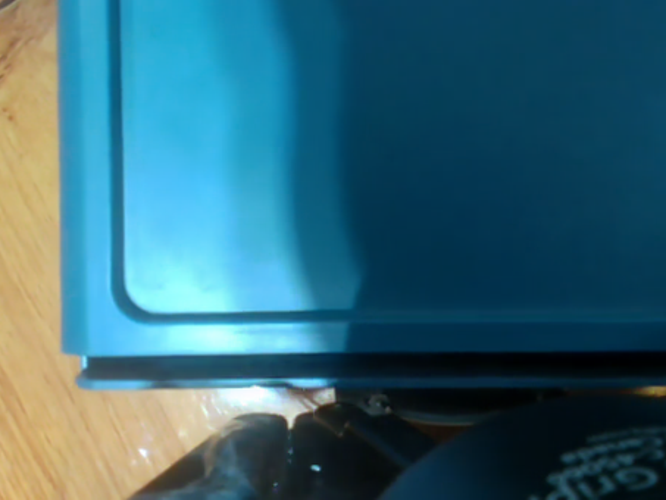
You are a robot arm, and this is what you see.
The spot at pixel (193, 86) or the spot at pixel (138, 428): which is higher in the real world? spot at pixel (193, 86)
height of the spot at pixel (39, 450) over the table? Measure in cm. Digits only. 0.0
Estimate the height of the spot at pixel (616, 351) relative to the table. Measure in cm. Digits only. 7.5
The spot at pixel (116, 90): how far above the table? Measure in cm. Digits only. 7.3
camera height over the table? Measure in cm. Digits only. 23.8
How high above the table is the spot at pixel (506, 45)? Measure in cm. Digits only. 7.1
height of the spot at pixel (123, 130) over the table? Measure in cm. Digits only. 7.3
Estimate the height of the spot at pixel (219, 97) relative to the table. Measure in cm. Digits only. 7.2
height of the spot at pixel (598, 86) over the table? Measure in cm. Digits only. 7.3
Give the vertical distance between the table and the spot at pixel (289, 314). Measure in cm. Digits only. 7.5
